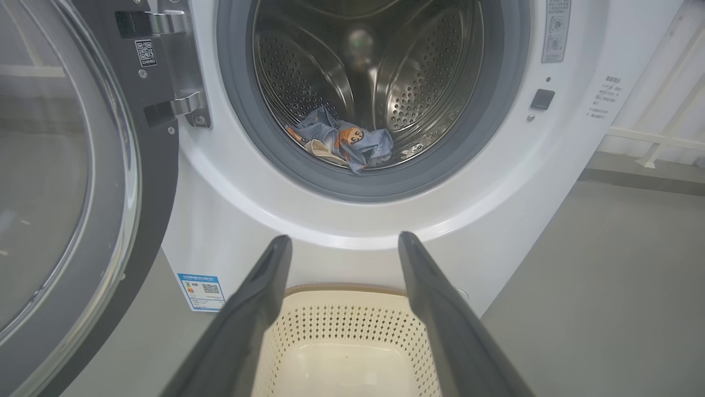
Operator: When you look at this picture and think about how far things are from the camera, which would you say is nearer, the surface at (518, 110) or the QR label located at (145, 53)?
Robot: The QR label located at (145, 53)
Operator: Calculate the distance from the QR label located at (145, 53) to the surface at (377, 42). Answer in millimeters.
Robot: 467 mm
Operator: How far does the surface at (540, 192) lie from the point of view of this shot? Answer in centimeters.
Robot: 35.4 cm
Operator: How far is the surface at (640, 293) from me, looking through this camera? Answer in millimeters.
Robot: 639 mm
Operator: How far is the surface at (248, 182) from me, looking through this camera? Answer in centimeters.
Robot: 34.7 cm
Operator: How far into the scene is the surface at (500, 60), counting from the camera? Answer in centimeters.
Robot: 27.9 cm
